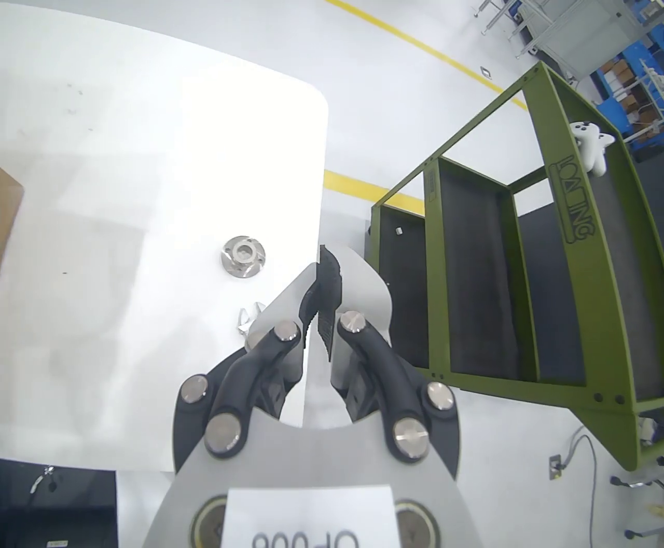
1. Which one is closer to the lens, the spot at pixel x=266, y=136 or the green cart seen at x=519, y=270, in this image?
The spot at pixel x=266, y=136.
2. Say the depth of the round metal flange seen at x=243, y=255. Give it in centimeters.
~31.9 cm.
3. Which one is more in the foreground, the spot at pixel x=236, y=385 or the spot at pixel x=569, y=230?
The spot at pixel x=236, y=385.
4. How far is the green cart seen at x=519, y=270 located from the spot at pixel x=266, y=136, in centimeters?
~88.4 cm.
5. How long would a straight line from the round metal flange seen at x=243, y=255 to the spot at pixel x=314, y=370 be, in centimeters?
~70.7 cm.
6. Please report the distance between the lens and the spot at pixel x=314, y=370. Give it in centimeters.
~90.3 cm.
